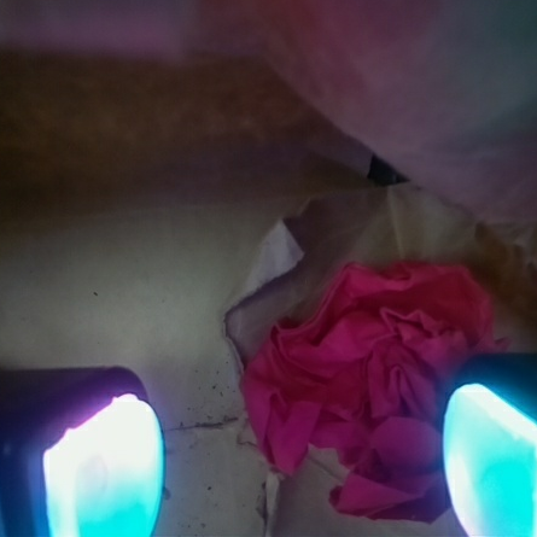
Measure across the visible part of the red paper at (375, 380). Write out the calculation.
Physical size ~ 3.7 cm
Edge pixels: (267, 342), (444, 405)
Size in pixels = sqrt((444 - 267)**2 + (405 - 342)**2) = 188 px
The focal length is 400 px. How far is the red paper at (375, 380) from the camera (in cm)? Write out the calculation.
Distance from the camera = focal length * physical size / size in pixels = 400 * 3.7 / 188 = 7.9 cm
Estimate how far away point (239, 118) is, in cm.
10.3
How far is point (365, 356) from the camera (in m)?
0.079
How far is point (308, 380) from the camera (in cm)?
8.1
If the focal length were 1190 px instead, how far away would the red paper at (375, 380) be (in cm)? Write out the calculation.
Distance from the camera = focal length * physical size / size in pixels = 1190 * 3.7 / 188 = 23.4 cm
